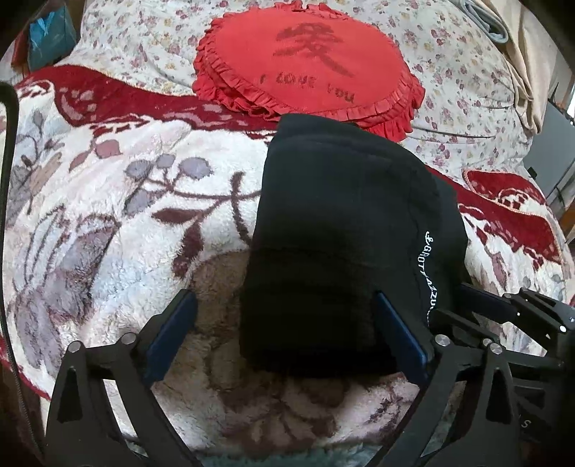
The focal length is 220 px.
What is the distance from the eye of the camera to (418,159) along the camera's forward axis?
0.523 ft

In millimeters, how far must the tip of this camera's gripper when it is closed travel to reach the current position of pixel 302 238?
43

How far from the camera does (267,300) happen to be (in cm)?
9.3

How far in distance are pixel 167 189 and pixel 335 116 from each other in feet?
0.778

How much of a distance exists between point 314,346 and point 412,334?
0.041 meters

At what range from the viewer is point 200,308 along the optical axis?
0.113 metres

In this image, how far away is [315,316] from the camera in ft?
0.294

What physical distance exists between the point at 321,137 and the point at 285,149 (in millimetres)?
33

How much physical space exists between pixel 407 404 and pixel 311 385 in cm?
8.4

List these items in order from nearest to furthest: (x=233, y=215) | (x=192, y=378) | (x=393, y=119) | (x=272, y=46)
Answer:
(x=192, y=378), (x=233, y=215), (x=272, y=46), (x=393, y=119)

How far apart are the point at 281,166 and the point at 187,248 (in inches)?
3.08

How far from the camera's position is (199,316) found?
0.364 feet

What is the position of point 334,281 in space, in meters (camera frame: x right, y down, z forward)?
(0.023, 0.021, 0.098)

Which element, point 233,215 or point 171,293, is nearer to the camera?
point 171,293

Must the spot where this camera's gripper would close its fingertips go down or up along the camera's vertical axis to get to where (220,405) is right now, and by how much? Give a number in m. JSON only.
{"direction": "down", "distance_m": 0.056}

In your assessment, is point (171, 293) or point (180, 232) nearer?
point (171, 293)

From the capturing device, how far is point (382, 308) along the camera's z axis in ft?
0.295

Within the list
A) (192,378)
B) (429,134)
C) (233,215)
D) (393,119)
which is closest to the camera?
(192,378)

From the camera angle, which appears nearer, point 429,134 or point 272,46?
point 272,46

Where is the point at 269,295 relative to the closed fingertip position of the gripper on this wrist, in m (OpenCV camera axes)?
(-0.006, -0.009, -0.037)

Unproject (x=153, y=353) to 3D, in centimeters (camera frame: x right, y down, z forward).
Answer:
(-4.8, 4.3, 6.2)

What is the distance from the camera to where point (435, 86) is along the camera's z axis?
1.258 feet

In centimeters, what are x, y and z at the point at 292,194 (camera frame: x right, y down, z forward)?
(0.4, -2.2, 11.8)

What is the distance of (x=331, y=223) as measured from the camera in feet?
0.359

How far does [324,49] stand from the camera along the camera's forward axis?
0.247 metres

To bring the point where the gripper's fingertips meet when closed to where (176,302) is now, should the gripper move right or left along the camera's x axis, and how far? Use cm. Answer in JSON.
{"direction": "left", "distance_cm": 5.1}

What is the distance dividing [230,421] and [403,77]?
506mm
